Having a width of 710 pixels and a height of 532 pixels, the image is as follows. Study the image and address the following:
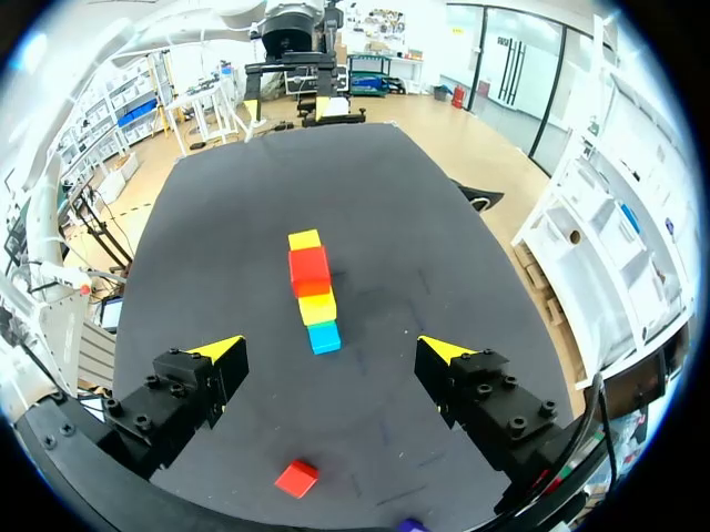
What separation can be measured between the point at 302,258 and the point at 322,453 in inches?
8.10

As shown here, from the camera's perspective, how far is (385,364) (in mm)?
246

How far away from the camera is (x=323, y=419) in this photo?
0.207m

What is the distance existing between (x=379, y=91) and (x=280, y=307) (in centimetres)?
425.5

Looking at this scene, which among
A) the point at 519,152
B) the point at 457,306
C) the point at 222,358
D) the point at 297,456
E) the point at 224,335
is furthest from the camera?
the point at 519,152

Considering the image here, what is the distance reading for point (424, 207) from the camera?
15.76 inches

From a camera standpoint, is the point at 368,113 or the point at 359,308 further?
the point at 368,113

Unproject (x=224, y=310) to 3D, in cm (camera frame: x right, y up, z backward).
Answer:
(-15.3, -7.0, -28.0)

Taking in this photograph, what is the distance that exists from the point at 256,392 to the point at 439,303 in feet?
0.836

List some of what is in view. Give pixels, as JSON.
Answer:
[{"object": "loose red cube", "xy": [296, 480]}]

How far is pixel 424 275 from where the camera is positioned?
0.317 metres

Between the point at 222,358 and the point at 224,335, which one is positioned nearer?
the point at 222,358

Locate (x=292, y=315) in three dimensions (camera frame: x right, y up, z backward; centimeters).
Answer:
(-5.9, -7.1, -28.0)

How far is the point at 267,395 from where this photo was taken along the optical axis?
0.723ft

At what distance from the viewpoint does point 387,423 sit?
0.203m

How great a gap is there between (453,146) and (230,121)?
281.3cm

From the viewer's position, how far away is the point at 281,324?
27.3 cm

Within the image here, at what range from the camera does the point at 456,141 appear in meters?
2.342
